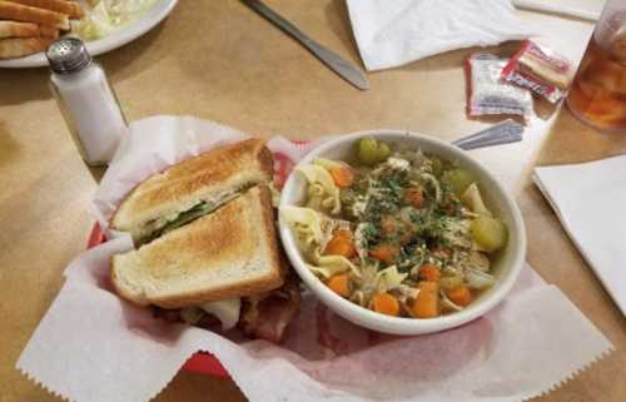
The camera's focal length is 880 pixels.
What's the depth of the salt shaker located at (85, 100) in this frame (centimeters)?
60.5

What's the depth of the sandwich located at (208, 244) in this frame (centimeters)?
54.4

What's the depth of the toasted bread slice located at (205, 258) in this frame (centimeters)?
53.6

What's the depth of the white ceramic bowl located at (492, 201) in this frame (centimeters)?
55.1

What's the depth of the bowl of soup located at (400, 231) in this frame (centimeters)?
53.2

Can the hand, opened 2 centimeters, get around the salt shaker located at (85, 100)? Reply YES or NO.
NO.

